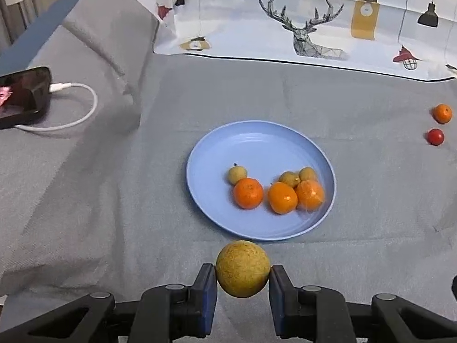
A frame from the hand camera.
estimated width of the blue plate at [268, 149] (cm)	19.5
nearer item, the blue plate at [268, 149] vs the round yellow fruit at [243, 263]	round yellow fruit
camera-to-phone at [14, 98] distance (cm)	28.4
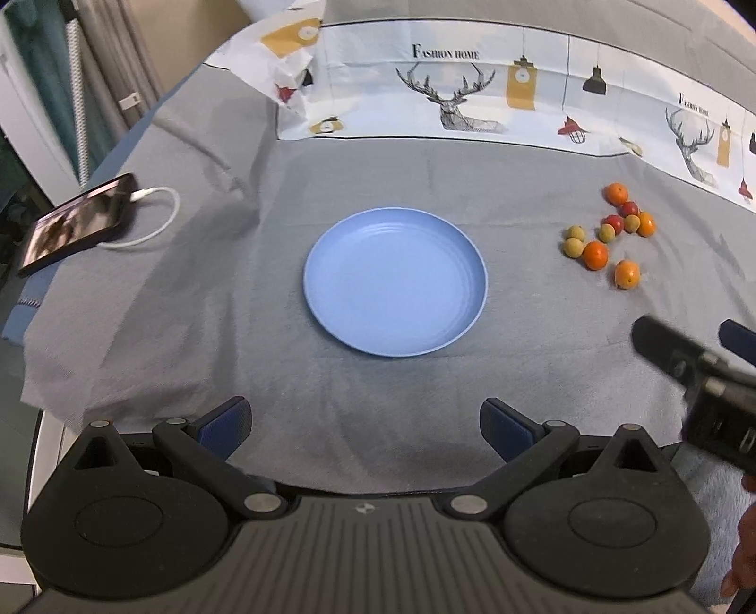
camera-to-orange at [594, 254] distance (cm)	37.5
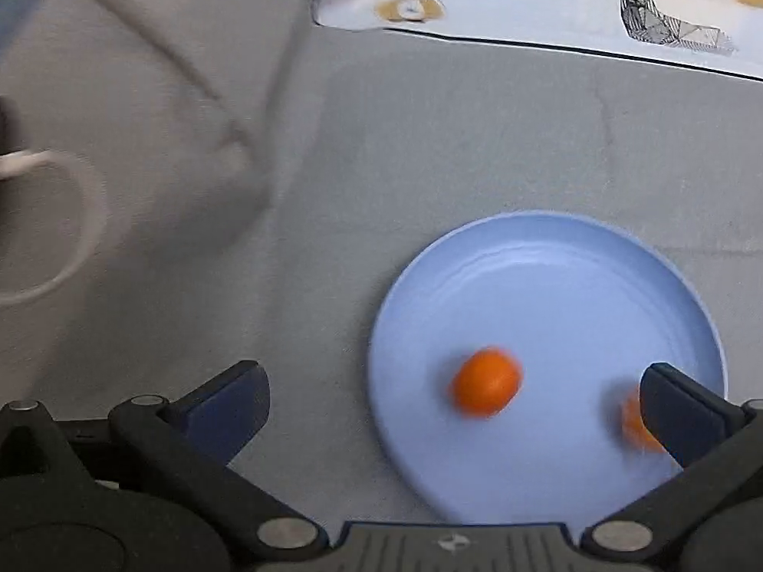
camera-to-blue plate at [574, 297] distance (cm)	33.2
